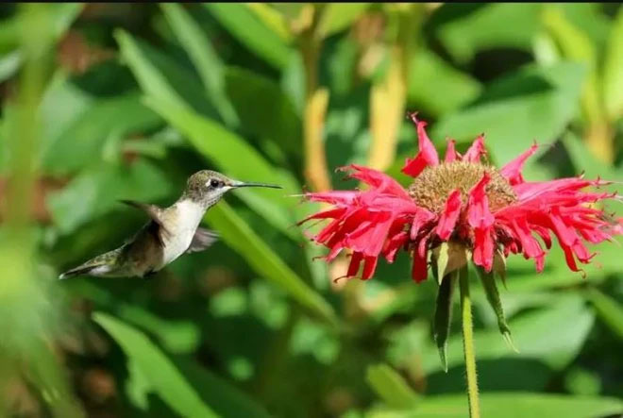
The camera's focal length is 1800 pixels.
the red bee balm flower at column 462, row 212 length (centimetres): 9.4
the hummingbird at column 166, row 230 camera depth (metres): 0.548
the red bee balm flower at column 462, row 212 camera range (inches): 20.7
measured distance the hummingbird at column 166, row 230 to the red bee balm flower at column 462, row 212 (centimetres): 9.1
